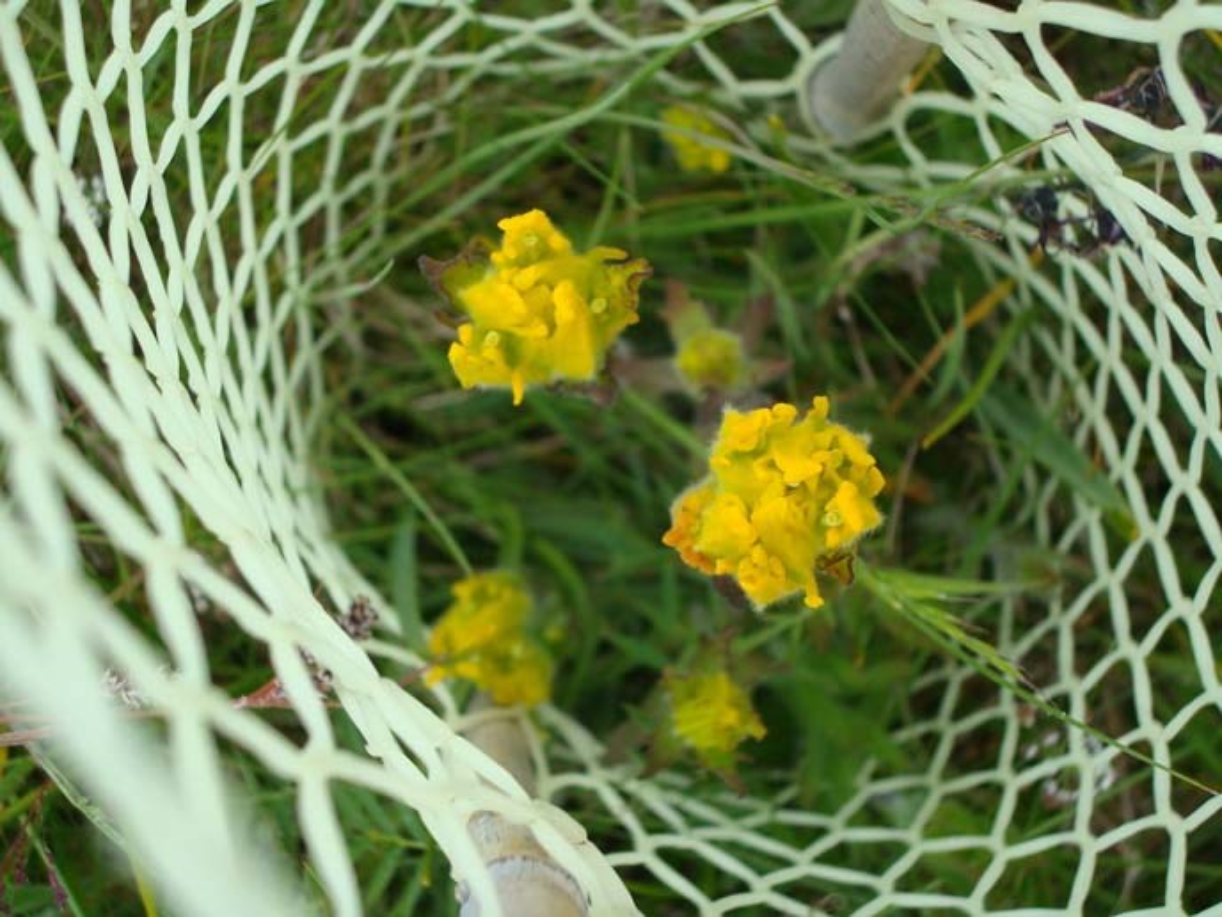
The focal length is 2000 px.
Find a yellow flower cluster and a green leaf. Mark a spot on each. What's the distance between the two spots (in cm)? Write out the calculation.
Yellow flower cluster: pixel (777, 502), depth: about 31.9 cm
Green leaf: pixel (1057, 455), depth: about 40.6 cm
Offset across the image: about 6.5 cm
Depth offset = 40.6 - 31.9 = 8.7 cm
Distance = sqrt(offset across the image^2 + depth offset^2) = sqrt(6.5^2 + 8.7^2) = 10.9 cm
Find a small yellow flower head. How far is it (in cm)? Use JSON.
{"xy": [535, 306], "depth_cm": 33.3}
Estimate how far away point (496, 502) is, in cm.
44.7
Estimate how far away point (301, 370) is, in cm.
41.5
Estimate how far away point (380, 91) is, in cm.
41.4
